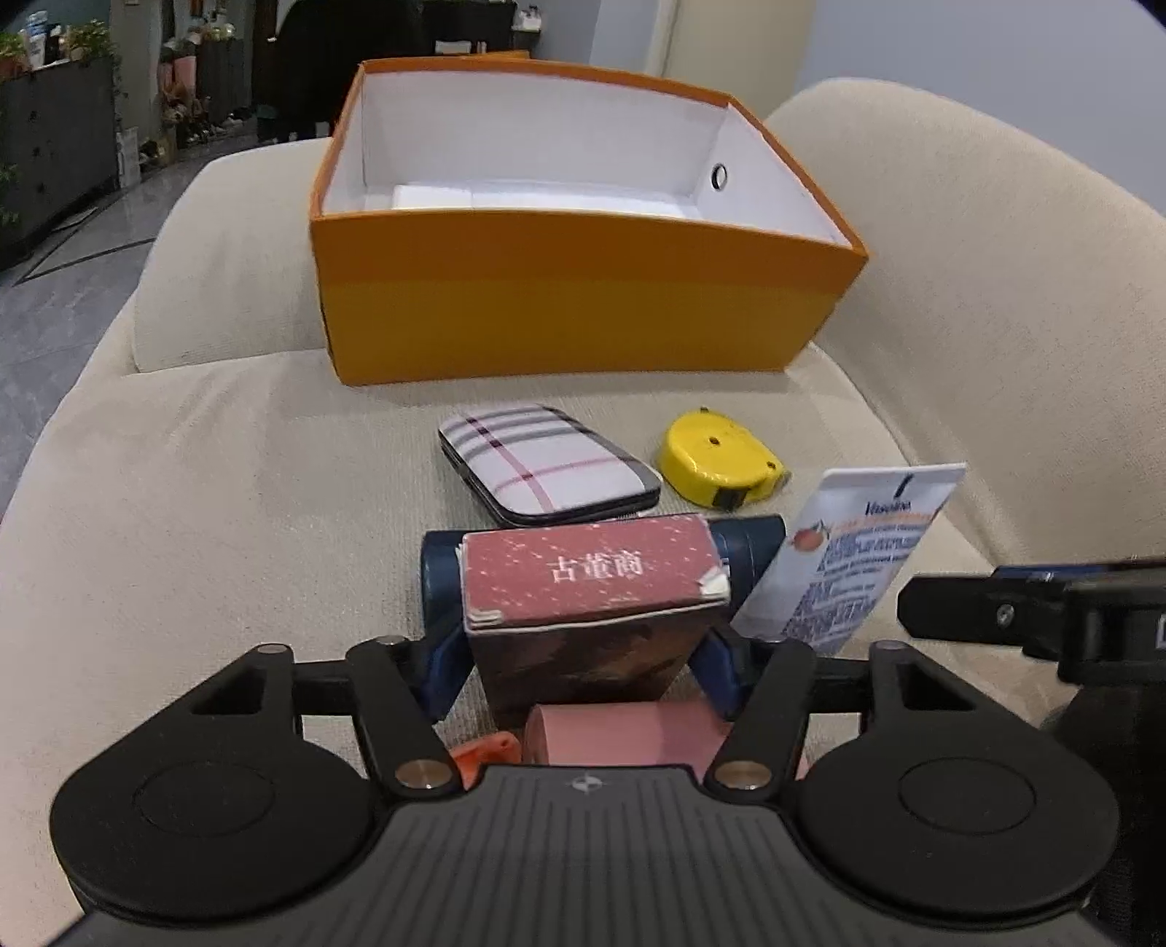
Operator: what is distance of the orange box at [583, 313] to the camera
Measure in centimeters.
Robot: 26.5 centimeters.
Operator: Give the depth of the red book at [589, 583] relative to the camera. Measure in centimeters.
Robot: The depth is 10.6 centimeters.
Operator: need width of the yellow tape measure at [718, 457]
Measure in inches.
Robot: 2.2 inches, roughly.
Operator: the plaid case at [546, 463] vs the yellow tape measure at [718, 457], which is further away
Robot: That would be the yellow tape measure.
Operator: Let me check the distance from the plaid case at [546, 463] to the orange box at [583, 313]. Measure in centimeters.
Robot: Approximately 11.0 centimeters.
